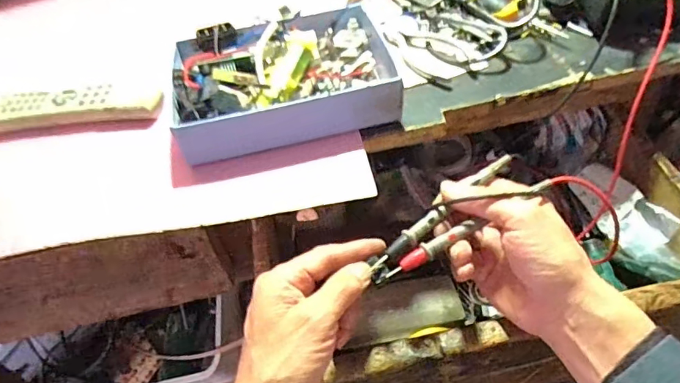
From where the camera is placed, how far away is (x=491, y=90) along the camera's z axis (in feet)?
1.378

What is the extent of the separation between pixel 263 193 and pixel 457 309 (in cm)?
21.3

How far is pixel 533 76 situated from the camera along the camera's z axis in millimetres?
429

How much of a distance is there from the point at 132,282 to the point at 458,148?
15.45 inches

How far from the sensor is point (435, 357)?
356 millimetres

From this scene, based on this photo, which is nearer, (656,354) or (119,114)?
(656,354)

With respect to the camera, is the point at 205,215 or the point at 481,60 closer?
the point at 205,215

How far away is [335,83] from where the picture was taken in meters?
0.424

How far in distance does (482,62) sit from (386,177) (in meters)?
0.160

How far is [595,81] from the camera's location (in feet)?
1.383

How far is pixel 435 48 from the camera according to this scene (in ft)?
1.536

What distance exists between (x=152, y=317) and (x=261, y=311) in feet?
1.985

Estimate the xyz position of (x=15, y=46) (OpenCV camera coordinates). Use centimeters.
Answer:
(-41.0, -18.4, 61.3)

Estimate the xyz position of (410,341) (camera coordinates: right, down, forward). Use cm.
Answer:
(5.3, 11.3, 36.3)

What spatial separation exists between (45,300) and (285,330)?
32.3 centimetres

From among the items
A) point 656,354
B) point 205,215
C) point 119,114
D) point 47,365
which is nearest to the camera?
point 656,354

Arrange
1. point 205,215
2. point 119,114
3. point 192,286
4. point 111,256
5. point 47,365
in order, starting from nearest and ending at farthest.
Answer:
point 205,215
point 119,114
point 111,256
point 192,286
point 47,365

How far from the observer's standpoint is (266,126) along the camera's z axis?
38.6 centimetres

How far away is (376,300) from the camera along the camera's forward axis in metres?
0.458

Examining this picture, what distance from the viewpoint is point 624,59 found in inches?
16.83

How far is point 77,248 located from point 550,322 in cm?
40.9

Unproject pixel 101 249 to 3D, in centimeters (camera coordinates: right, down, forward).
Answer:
(-22.8, 5.5, 46.3)

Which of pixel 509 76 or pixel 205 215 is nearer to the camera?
pixel 205 215
